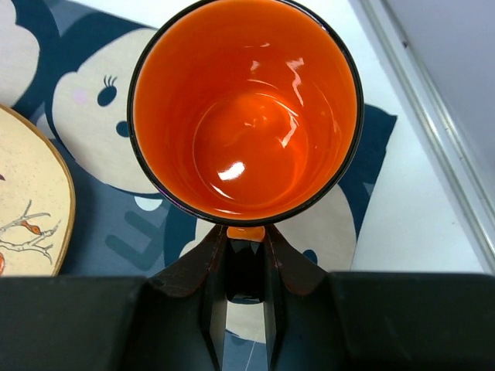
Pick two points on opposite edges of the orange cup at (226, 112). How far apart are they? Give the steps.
Actual span ≈ 8.1 cm
Endpoints: (134, 112), (356, 112)
Apparent span = 356 - 134 = 222 px
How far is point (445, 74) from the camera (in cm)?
27.5
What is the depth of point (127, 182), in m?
0.236
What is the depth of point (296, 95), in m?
0.146
